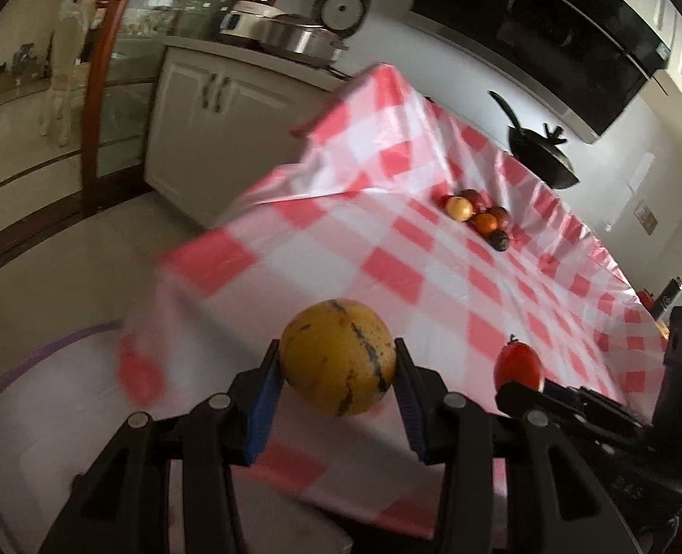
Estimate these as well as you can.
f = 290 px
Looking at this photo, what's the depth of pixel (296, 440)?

Roughly 145 mm.

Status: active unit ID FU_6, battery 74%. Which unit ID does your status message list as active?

The active unit ID is FU_6.

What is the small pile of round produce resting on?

A checkered cloth

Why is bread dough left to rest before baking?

So the yeast can make it rise

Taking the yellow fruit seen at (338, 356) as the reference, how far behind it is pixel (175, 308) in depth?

Close to 51 mm.

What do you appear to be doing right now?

You appear to be picking up and moving a round yellow fruit with dark streaks.

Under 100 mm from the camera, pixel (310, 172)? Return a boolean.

false

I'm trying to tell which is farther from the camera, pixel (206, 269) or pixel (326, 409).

Looks like pixel (206, 269).

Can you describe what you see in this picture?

A kitchen with a checkered cloth over a surface, a pile of round produce on it, a dark pan behind, and black grippers in the foreground.

